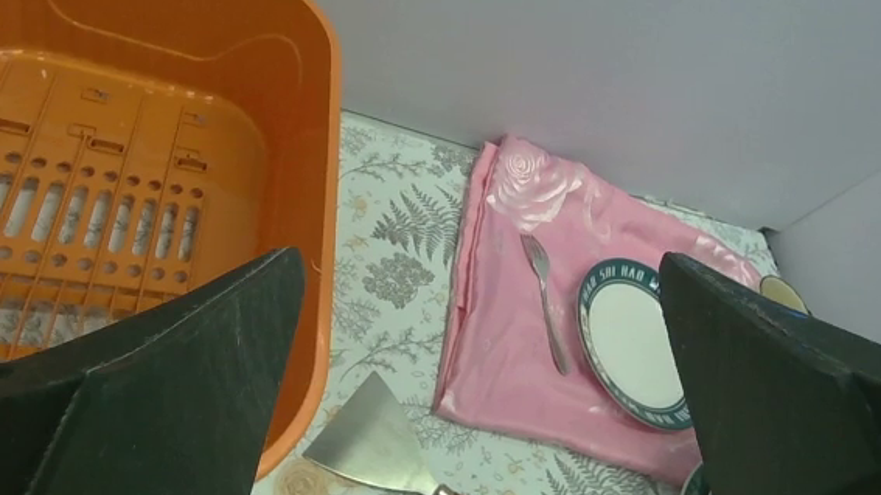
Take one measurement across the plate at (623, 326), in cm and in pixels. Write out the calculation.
Physical size ≈ 18.8 cm
Opposite edges: (608, 259), (646, 424)
Size in pixels = √((646 - 608)² + (424 - 259)²) = 169 px
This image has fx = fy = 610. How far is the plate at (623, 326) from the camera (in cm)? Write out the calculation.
Depth = focal length × physical size / size in pixels = 610 × 18.8 / 169 = 67.9 cm
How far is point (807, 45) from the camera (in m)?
0.679
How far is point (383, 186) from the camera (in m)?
0.633
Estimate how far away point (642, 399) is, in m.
0.641
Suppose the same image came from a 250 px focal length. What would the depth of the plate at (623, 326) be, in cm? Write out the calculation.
Depth = focal length × physical size / size in pixels = 250 × 18.8 / 169 = 27.8 cm
